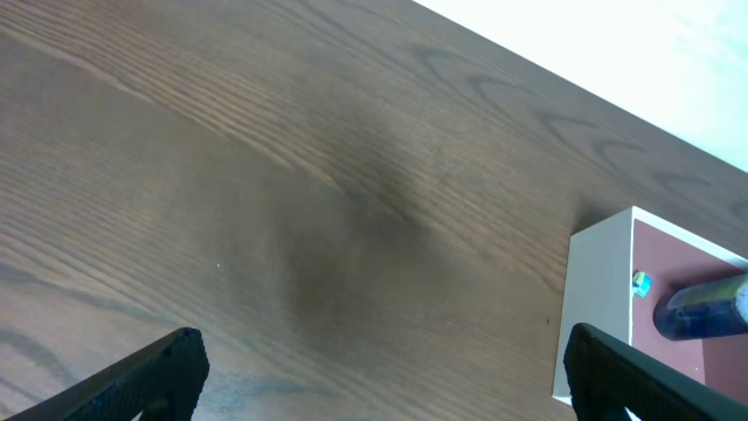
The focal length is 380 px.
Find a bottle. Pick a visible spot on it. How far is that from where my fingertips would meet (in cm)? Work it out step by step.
Where the fingertips would meet: pixel (373, 345), depth ≈ 9.5 cm
Bottle: pixel (703, 311), depth ≈ 37.0 cm
Ahead = object depth − fingertip depth = 37.0 − 9.5 = 27.5 cm
Right of the fingertips ≈ 32.2 cm
Down from the fingertips ≈ 6.5 cm
Total distance = √(ahead² + right² + down²) = √(27.5² + 32.2² + 6.5²) = 42.8 cm
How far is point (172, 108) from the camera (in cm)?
39.5
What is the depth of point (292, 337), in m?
0.337
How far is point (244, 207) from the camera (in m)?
0.373
